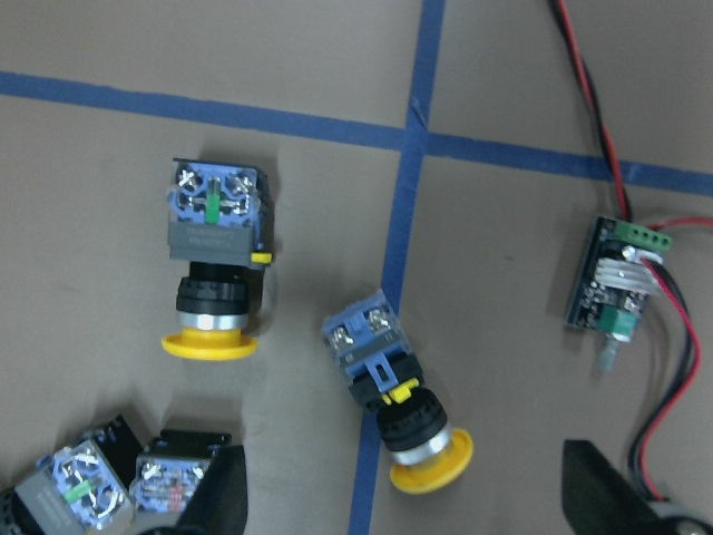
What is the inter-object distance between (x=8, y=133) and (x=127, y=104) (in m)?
0.054

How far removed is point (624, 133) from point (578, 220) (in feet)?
0.141

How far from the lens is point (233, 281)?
0.207 metres

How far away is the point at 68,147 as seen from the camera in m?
0.227

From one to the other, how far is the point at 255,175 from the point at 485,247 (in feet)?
0.349

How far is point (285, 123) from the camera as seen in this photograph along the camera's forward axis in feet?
0.746

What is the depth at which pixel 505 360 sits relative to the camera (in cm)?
24.0

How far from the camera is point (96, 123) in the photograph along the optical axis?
0.742 feet

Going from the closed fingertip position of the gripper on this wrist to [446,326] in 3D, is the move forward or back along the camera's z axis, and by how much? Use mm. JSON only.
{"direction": "forward", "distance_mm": 78}

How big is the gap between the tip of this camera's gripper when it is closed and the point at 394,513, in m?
0.105

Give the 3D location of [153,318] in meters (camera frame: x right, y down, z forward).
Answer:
(-0.094, 0.022, 0.235)

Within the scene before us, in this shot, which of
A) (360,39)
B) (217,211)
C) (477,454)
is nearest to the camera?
(217,211)

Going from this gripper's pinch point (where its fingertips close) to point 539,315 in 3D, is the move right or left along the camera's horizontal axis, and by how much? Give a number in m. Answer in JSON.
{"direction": "right", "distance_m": 0.071}

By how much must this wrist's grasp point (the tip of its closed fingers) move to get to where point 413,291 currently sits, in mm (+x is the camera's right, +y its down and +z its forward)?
(12, -47, 76)

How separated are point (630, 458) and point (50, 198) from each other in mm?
293

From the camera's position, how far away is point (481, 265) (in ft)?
0.773

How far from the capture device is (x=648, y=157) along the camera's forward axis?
23.2 centimetres

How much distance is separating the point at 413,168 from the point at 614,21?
10.8 centimetres

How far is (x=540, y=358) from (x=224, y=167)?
164 millimetres

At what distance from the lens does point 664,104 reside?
229mm

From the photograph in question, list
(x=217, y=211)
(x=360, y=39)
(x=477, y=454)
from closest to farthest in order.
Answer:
1. (x=217, y=211)
2. (x=360, y=39)
3. (x=477, y=454)

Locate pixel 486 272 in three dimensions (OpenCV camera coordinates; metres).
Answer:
(0.058, 0.001, 0.236)

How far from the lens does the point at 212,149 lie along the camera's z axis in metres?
0.228

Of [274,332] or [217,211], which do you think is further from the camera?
[274,332]

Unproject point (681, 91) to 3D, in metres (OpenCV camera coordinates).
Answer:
(0.143, -0.079, 0.229)

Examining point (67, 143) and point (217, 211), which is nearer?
point (217, 211)
